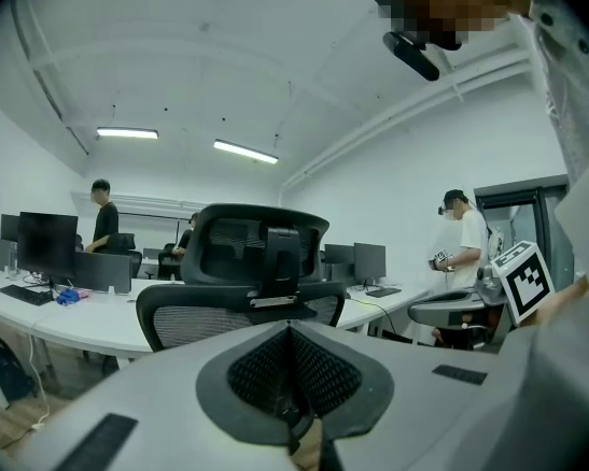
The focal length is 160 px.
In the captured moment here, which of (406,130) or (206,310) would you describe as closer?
(206,310)

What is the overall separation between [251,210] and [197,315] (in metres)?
0.221

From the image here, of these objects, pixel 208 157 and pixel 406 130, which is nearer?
pixel 406 130

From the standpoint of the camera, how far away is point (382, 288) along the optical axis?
1509mm

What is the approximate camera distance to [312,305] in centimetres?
37.3

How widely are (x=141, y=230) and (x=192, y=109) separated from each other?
9.354 ft

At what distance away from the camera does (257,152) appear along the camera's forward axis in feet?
9.062

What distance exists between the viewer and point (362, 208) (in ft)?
8.187

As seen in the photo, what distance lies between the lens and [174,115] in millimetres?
2216

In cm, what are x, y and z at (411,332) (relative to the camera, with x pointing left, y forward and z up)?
(-144.0, 155.7, -116.6)

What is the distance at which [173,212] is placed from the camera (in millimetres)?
3148

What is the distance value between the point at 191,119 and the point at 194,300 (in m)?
3.655

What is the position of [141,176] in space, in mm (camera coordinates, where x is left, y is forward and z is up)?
(3484, 2765, 1395)

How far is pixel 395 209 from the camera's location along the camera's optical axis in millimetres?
2021

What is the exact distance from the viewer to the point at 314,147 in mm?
3408

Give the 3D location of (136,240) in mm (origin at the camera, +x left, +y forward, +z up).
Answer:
(3652, 2833, -79)

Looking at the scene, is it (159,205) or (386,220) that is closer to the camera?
(386,220)

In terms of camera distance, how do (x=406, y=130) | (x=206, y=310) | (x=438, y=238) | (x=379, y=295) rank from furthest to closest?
(x=406, y=130) → (x=438, y=238) → (x=379, y=295) → (x=206, y=310)

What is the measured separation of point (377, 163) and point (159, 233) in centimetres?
465.1

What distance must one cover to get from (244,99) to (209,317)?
315.1cm

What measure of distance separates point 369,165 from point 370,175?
19.9 cm

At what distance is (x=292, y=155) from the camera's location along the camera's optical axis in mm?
3714

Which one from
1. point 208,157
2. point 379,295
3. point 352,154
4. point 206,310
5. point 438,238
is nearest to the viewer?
point 206,310
